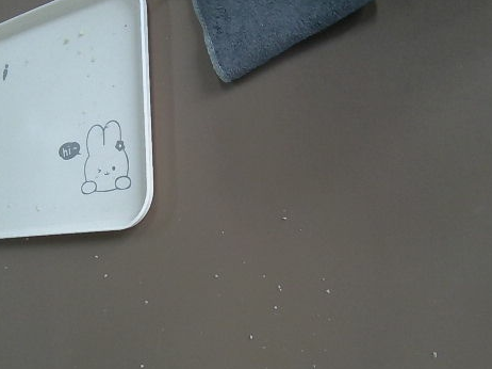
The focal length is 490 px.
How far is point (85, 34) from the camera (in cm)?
46.3
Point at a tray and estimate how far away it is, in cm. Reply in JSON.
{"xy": [36, 133], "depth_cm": 49.5}
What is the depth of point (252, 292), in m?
0.370
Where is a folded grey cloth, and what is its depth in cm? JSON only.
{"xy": [280, 17], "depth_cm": 35.2}
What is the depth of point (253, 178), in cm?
37.1
